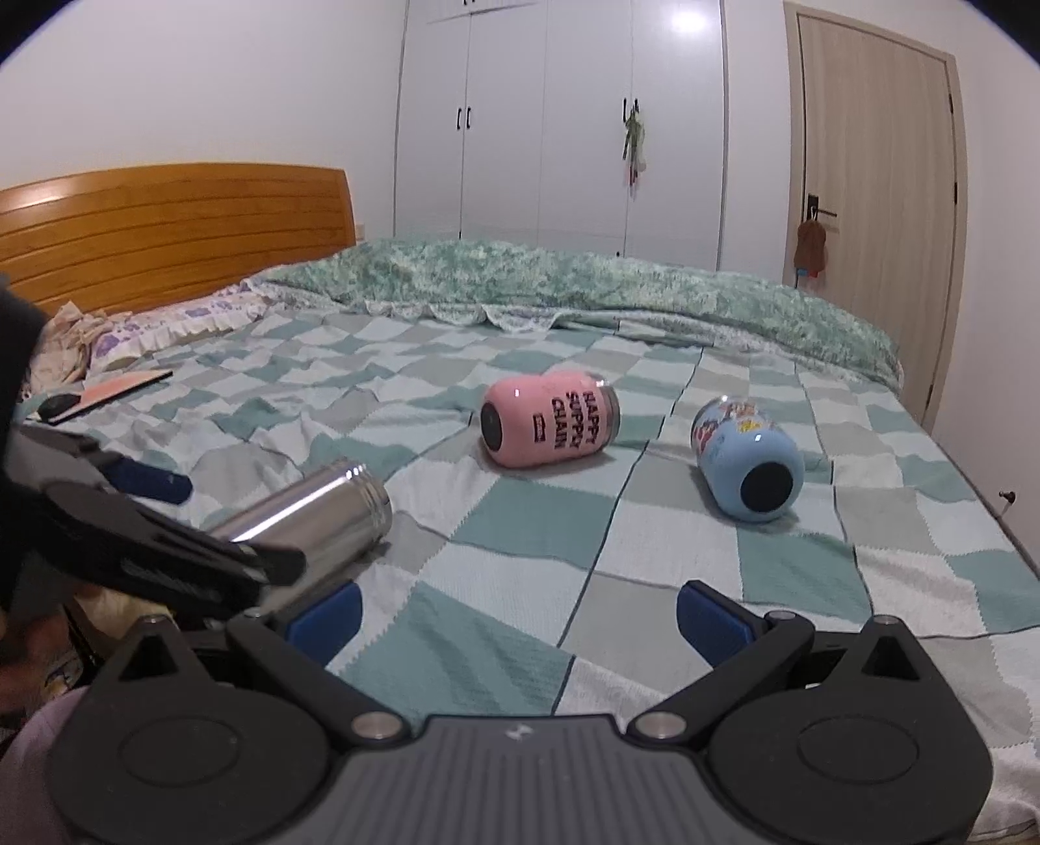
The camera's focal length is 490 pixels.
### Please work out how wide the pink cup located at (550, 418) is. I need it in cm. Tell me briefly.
The real width of the pink cup located at (550, 418) is roughly 7.8 cm.

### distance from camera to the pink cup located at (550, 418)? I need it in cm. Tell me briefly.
In this image, the depth of the pink cup located at (550, 418) is roughly 40.4 cm.

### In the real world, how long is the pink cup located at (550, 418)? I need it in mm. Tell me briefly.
Taking its longest dimension, the pink cup located at (550, 418) measures about 126 mm.

